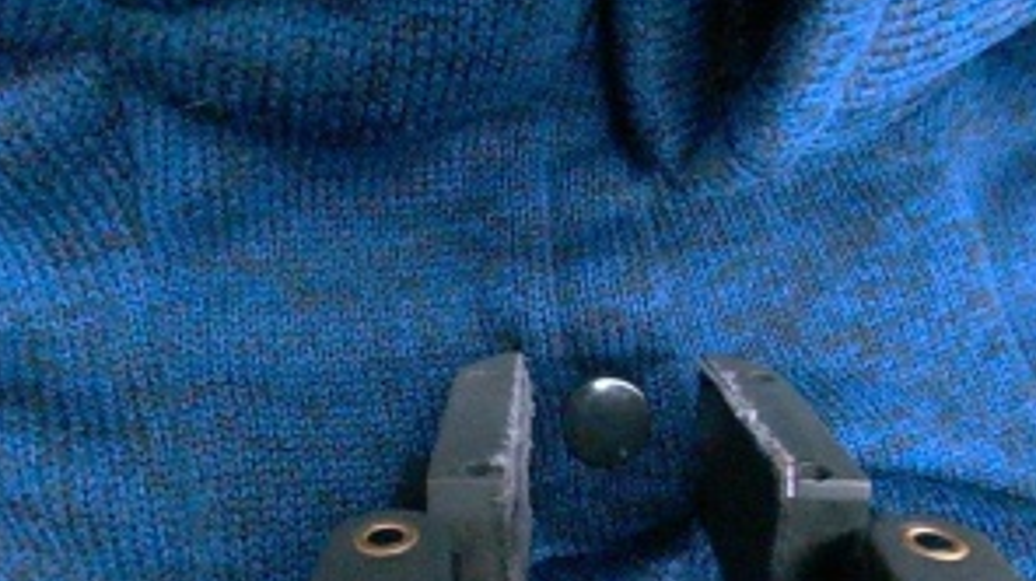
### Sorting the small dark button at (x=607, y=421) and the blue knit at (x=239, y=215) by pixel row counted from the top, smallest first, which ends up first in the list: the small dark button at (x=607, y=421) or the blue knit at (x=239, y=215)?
The blue knit.

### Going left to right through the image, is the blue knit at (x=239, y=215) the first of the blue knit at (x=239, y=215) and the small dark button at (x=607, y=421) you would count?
Yes.

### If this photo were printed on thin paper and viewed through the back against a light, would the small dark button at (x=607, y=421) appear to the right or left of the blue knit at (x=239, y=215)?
Left.

